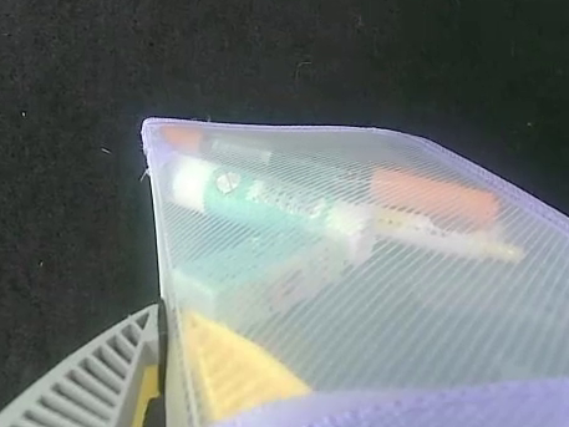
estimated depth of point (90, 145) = 25.1 cm
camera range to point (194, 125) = 25.7 cm
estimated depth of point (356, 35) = 27.0 cm
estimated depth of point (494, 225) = 23.7 cm
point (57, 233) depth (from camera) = 25.0 cm
